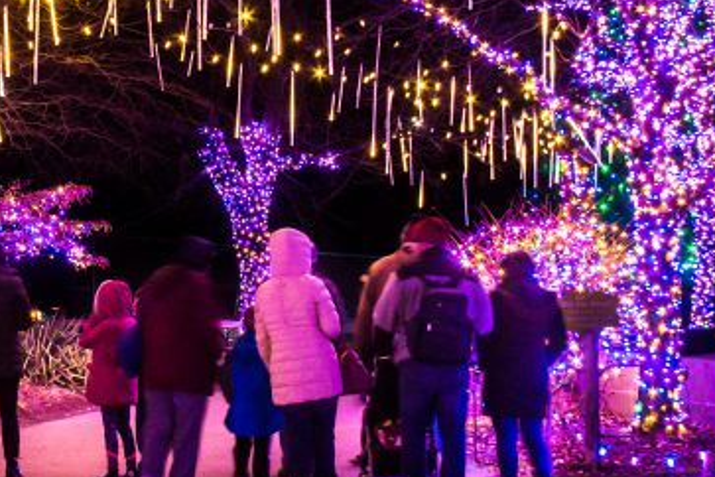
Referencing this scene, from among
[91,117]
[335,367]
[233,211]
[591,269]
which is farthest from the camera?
[233,211]

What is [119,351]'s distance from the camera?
984 centimetres

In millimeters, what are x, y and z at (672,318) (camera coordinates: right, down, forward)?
(2830, 715, 13522)

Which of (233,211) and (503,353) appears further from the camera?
(233,211)

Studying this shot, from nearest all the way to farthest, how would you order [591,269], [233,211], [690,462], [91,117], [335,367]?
1. [335,367]
2. [690,462]
3. [591,269]
4. [91,117]
5. [233,211]

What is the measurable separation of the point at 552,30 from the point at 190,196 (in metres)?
21.0

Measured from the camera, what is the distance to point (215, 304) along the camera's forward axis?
972 centimetres

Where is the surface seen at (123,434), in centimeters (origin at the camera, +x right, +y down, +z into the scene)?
(-172, 144, 1099)

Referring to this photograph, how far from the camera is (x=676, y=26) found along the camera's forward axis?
1332 cm

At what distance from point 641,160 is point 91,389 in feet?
17.9

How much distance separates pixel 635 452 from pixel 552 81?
16.1ft

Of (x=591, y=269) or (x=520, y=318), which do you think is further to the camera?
(x=591, y=269)

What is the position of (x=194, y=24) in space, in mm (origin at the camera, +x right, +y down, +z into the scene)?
(-2854, -3730, 25926)

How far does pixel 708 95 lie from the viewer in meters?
13.5

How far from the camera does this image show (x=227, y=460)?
1237cm

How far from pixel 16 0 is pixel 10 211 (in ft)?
12.6

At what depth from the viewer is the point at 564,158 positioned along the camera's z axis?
19387 millimetres

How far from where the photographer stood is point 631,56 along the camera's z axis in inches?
530

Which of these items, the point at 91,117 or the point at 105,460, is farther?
the point at 91,117

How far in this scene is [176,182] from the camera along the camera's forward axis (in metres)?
35.5

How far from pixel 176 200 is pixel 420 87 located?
17.1m

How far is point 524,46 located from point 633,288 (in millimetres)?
4547

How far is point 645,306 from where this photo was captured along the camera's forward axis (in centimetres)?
1356
